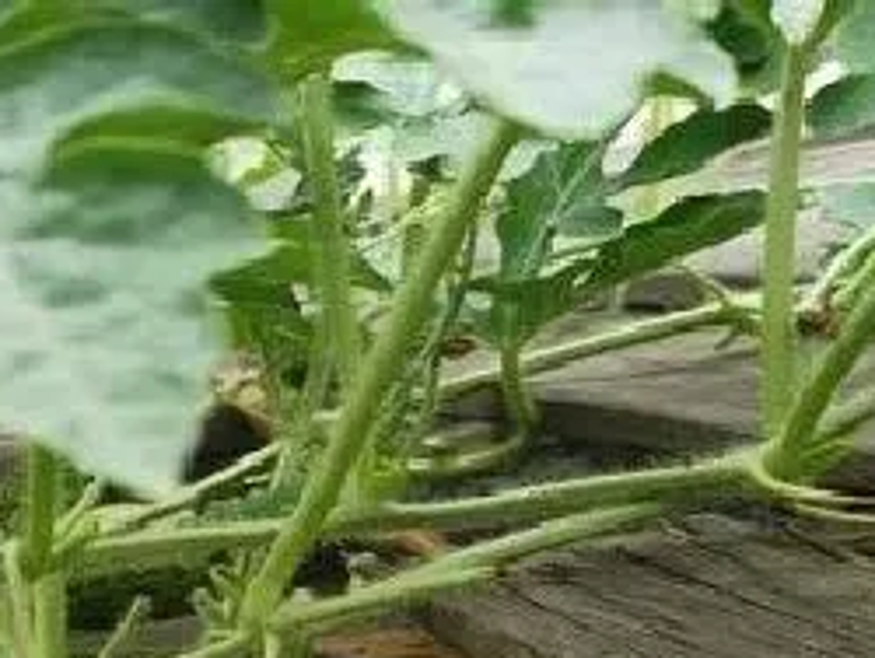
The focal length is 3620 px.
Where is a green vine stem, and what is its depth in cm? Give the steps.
Pixel: (376, 379)
Edges: (250, 628), (509, 124)
Size in pixels = sqrt((509 - 250)^2 + (628 - 124)^2) = 567 px
True size ≈ 20.3 cm
Depth = focal length * true size / size in pixels = 3620 * 20.3 / 567 = 129.6 cm
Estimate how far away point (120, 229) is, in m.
0.912
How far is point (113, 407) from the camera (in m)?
0.883
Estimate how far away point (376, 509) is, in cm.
145.7
